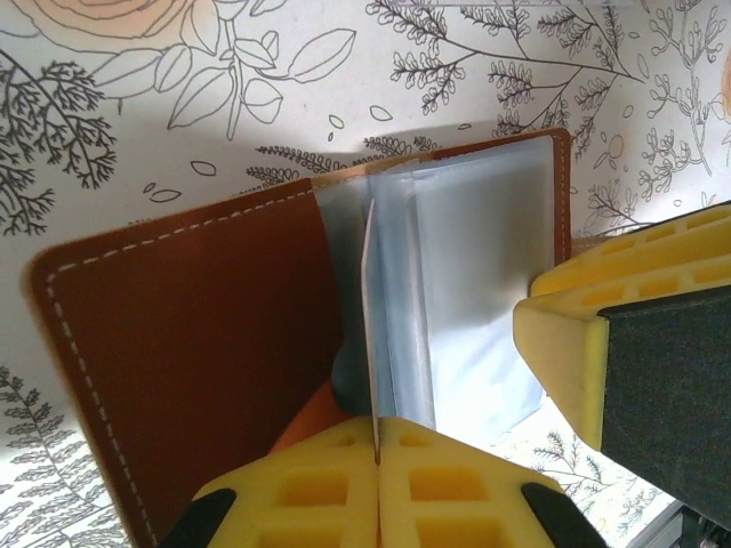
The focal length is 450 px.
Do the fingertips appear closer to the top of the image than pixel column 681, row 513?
yes
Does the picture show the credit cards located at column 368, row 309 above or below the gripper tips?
above
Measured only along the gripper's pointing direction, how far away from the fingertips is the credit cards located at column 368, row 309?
1.1 inches
